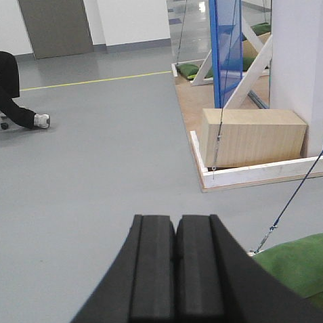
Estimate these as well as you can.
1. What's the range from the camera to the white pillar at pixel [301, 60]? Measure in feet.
Relative to the camera, the white pillar at pixel [301, 60] sits at a depth of 5.2 ft.
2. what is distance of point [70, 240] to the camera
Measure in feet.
From the lens, point [70, 240] is about 4.9 ft away.
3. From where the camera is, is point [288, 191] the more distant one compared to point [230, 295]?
yes
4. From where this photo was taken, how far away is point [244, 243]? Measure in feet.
From where the picture was taken, point [244, 243] is about 4.4 ft away.
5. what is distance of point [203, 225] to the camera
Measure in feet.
The estimated depth of point [203, 225] from the camera is 0.4 ft.
